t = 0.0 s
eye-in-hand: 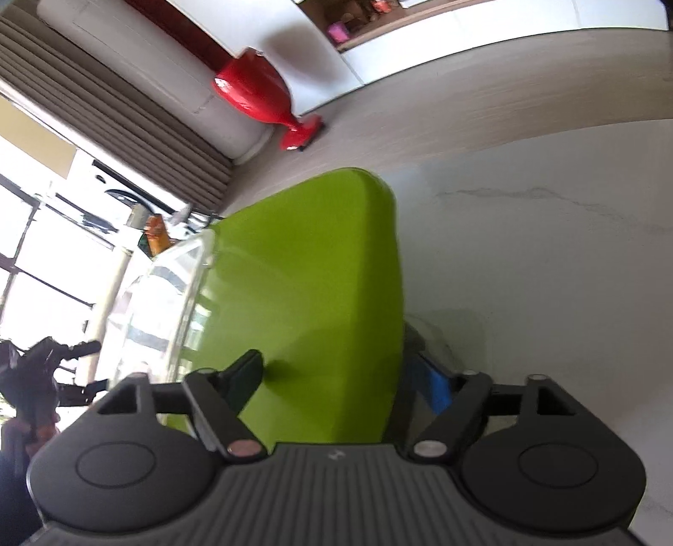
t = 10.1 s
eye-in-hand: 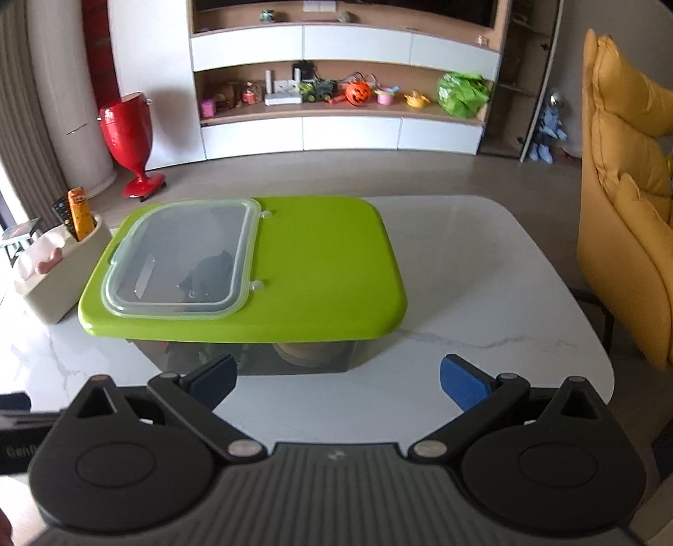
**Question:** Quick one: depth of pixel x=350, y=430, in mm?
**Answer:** 335 mm

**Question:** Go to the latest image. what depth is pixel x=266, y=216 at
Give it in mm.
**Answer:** 391 mm

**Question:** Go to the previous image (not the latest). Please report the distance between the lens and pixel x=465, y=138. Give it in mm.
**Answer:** 923 mm

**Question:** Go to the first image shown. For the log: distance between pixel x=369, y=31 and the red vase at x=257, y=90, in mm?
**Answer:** 614 mm

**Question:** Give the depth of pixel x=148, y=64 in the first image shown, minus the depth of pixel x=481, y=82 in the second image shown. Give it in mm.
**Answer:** -335 mm

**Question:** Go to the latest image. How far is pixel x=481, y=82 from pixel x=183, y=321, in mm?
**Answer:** 2190 mm

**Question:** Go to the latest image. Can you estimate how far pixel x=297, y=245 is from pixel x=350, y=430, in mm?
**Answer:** 227 mm

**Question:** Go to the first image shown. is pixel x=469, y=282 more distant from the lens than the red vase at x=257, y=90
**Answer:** No

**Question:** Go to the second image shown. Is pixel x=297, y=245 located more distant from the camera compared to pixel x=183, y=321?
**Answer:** Yes

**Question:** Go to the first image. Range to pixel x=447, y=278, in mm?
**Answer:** 275 mm

